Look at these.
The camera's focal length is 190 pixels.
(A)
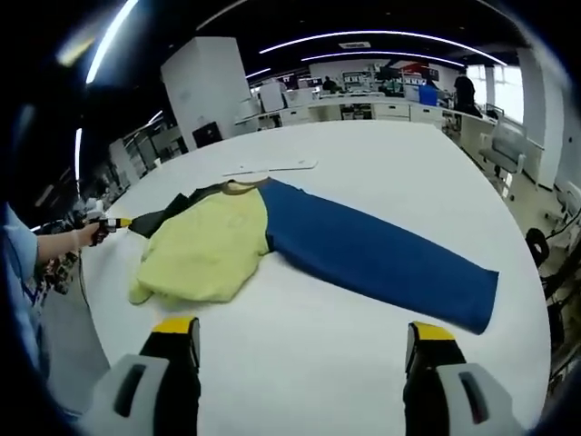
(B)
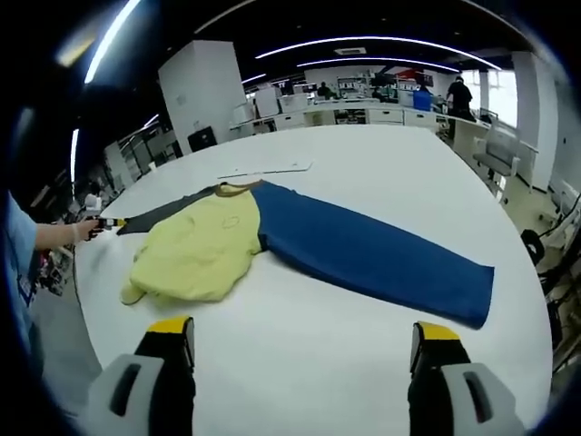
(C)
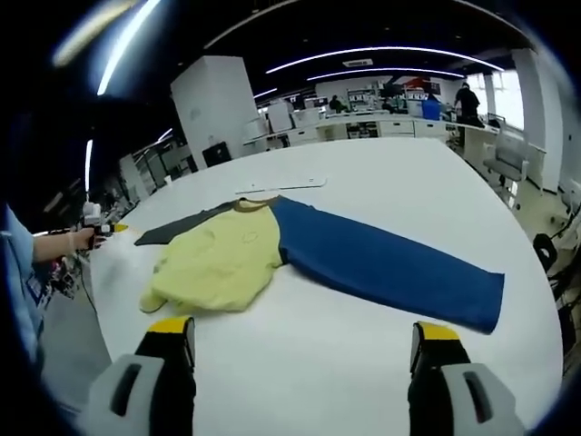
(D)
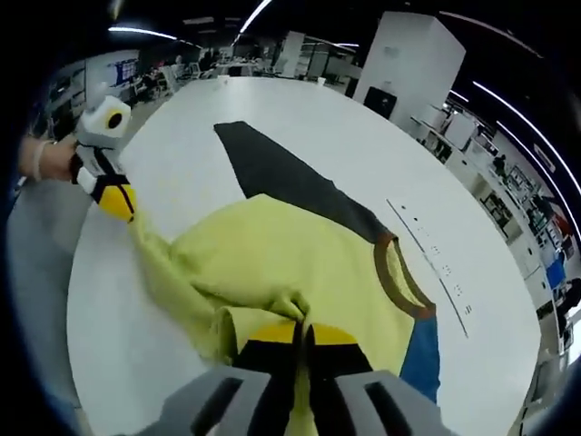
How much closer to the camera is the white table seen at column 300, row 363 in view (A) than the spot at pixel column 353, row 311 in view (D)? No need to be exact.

40 mm.

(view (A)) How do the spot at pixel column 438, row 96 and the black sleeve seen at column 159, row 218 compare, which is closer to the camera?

The black sleeve seen at column 159, row 218.

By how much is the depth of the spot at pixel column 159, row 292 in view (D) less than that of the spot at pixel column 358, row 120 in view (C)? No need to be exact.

1883 mm.

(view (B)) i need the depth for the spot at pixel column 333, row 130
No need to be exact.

786 mm.

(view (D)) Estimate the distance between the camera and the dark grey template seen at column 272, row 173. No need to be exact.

307 mm.

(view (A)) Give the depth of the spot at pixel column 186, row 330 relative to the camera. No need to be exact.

81 mm.

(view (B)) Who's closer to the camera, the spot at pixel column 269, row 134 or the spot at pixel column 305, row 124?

The spot at pixel column 269, row 134.

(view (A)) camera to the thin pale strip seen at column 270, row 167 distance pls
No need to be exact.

499 mm.

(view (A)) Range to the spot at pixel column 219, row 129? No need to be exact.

2399 mm.

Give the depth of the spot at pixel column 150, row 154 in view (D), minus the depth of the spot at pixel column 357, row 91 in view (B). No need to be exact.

-4217 mm.

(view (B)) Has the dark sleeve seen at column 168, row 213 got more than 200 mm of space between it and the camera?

Yes.

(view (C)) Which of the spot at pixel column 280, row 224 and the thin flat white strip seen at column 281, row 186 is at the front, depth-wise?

The spot at pixel column 280, row 224.

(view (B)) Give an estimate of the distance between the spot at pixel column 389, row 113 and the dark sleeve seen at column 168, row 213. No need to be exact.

2199 mm.

